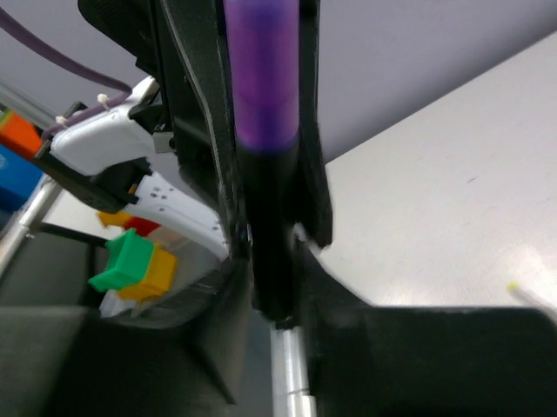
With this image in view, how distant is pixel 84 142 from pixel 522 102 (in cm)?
65.1

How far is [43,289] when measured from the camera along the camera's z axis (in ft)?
4.35

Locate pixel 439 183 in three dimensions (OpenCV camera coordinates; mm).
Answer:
(264, -40, 581)

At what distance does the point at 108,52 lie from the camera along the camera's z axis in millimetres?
611

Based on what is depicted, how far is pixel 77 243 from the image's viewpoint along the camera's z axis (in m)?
1.49

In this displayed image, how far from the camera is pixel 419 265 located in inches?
20.77

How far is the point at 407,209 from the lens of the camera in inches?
23.40

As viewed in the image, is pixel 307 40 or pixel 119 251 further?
pixel 119 251

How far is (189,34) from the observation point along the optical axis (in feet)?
0.35

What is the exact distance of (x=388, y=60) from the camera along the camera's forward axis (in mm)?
669

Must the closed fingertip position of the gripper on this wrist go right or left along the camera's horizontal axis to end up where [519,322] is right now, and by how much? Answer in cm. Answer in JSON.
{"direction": "right", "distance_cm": 2.9}

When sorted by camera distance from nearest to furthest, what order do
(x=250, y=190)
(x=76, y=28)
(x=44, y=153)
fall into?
(x=250, y=190)
(x=44, y=153)
(x=76, y=28)

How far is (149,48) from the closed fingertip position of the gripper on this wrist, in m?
0.16

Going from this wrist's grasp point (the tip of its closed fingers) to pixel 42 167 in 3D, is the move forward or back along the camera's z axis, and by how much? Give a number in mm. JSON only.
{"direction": "forward", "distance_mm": 246}

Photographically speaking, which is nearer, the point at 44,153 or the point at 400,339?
the point at 400,339

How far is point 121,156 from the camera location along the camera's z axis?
362mm

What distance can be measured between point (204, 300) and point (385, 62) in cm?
69.9

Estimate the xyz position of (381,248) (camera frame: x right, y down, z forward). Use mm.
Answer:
(166, 72, 586)

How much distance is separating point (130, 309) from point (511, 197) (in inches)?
40.35

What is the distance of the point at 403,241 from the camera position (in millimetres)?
567

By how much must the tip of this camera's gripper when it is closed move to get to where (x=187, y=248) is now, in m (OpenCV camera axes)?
(-0.271, 0.098, 0.820)

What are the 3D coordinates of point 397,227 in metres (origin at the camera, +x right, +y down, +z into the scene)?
(0.193, 0.035, 0.589)

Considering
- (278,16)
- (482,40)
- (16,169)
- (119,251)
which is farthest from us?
(16,169)

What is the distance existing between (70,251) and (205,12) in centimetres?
163.8

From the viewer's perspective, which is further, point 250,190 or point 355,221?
point 355,221

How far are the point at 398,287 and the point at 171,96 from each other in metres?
0.48

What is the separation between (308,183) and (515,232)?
1.596 feet
